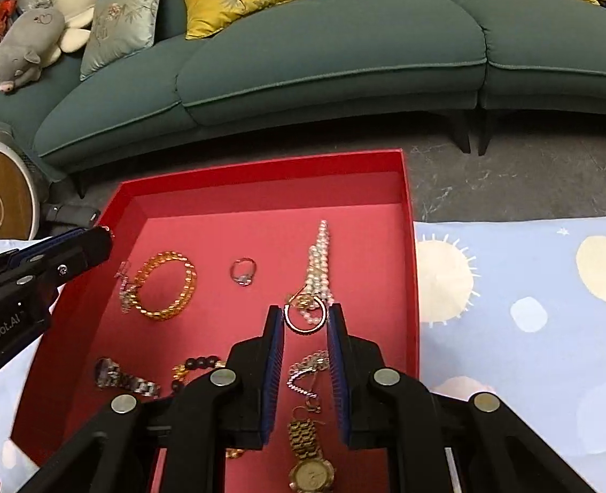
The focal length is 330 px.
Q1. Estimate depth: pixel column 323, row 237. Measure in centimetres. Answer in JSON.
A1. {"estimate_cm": 20.9}

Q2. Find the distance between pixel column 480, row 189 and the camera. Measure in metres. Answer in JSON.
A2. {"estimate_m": 0.707}

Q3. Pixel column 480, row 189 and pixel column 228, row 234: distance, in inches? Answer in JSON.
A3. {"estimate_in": 26.6}

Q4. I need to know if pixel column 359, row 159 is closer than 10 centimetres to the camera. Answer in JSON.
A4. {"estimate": false}

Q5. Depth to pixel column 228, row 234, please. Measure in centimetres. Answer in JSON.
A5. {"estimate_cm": 25.7}

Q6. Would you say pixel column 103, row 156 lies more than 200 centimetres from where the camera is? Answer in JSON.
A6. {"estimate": false}

